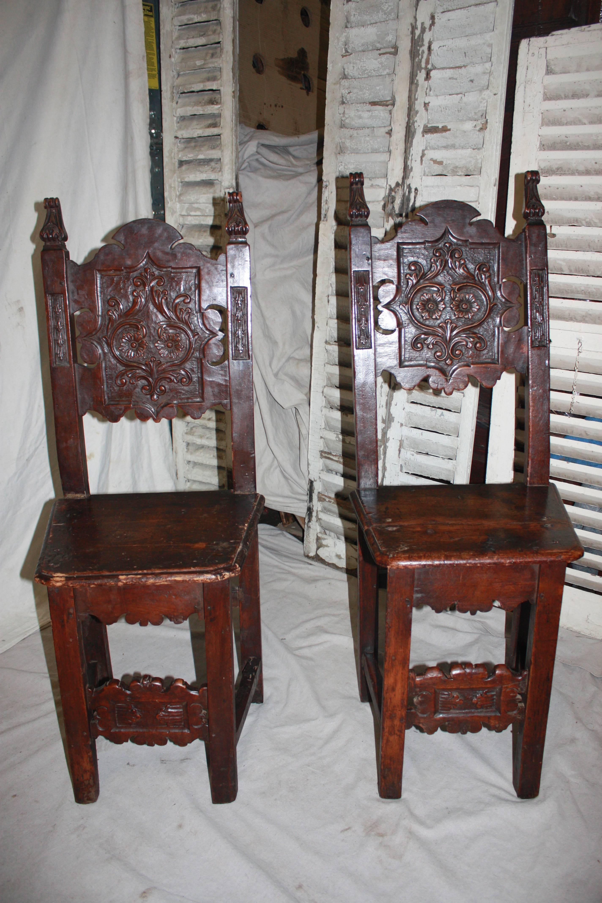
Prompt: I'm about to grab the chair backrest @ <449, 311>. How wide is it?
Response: 0.36 m.

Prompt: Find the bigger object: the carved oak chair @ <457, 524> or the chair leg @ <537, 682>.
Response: The carved oak chair.

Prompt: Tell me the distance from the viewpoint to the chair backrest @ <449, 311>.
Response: 1.45 m.

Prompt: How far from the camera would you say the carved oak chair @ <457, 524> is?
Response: 1.33 m.

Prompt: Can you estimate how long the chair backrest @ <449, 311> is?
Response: 0.54 m.

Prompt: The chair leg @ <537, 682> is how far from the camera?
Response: 1.31 m.

